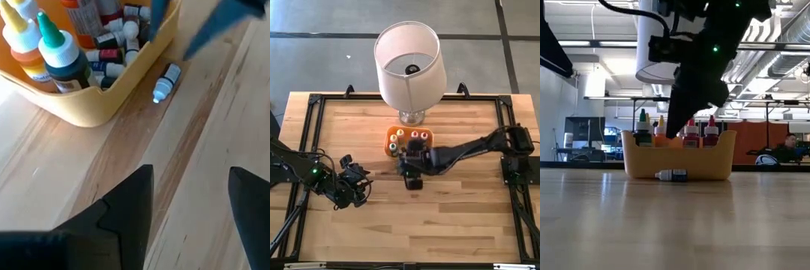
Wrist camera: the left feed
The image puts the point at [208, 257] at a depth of 22 cm.
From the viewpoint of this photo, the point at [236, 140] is 26 cm away.
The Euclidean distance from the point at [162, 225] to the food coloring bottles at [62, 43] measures 17 cm.
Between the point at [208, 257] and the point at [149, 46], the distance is 21 cm.
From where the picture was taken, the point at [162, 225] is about 24 cm away.
